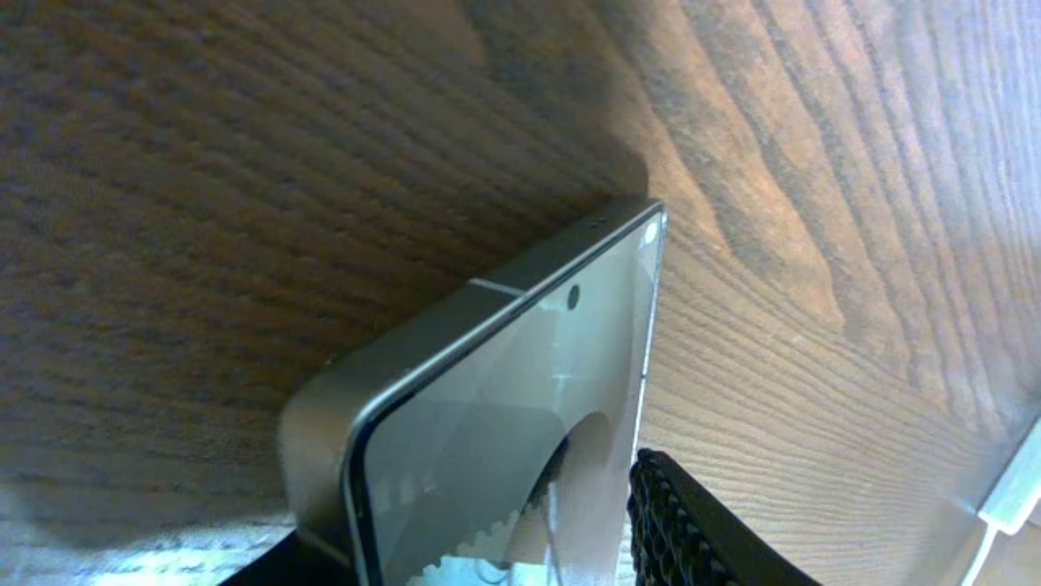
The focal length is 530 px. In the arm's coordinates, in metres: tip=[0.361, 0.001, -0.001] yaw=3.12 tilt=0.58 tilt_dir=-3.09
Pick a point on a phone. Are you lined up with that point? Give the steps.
Phone: pixel (457, 433)
Where the gripper would land: (519, 480)
Error right in the image ≈ -0.017 m
Error up in the image ≈ 0.026 m
Image right, in the arm's axes = (cos(yaw), sin(yaw)) = (cos(3.12), sin(3.12)) = (-1.000, 0.022)
Image up, in the arm's axes = (-sin(yaw), cos(yaw)) = (-0.022, -1.000)
Move = error right * image right + error up * image up = -0.017 * (-1.000, 0.022) + 0.026 * (-0.022, -1.000) = (0.016, -0.026) m
Target = tip + move = (0.361, 0.001) + (0.016, -0.026) = (0.377, -0.025) m
Distance to move = sqrt(0.016^2 + (-0.026)^2) = 0.031 m
Lined up (within 0.02 m)? 0.031 >= 0.02, so no
